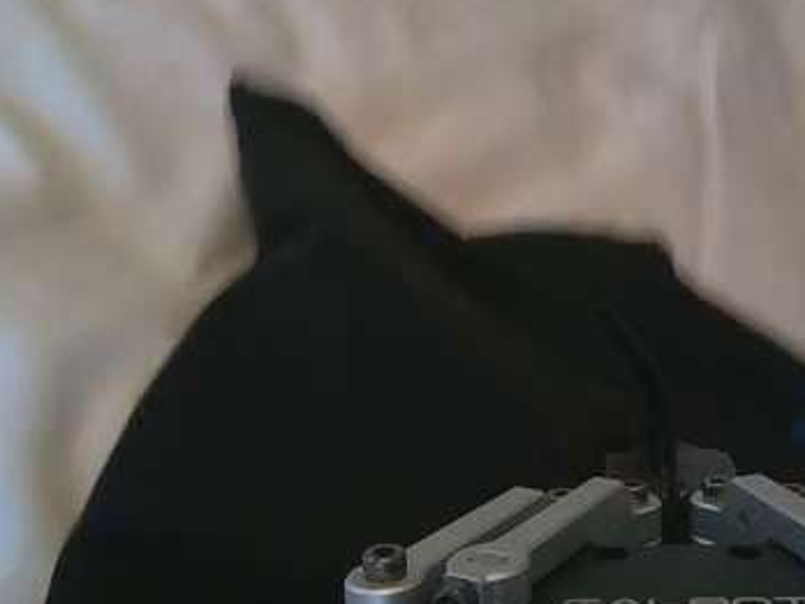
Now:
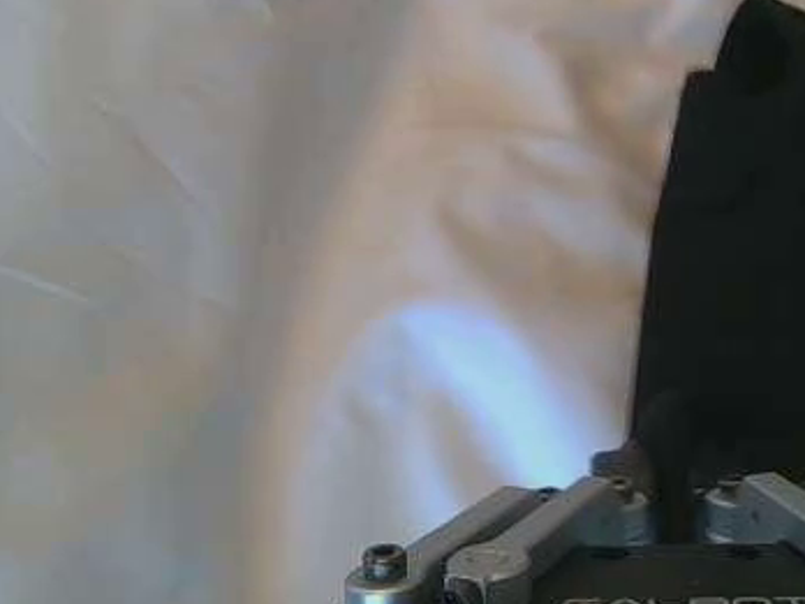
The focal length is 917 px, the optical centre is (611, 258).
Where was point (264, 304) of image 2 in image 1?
out of view
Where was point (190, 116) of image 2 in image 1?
out of view
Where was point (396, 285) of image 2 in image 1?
out of view
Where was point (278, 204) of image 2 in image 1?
out of view
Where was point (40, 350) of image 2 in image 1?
out of view
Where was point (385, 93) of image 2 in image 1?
out of view
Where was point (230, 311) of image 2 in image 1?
out of view
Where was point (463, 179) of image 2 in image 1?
out of view
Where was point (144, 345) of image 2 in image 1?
out of view
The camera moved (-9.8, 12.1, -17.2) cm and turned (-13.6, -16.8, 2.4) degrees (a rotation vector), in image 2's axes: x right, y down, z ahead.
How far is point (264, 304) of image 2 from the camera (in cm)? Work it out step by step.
In image 1: out of view, so can't triangulate
Depth by eye ≈ 25.3 cm
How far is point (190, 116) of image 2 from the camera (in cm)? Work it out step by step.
In image 1: out of view, so can't triangulate
Depth by eye ≈ 26.6 cm
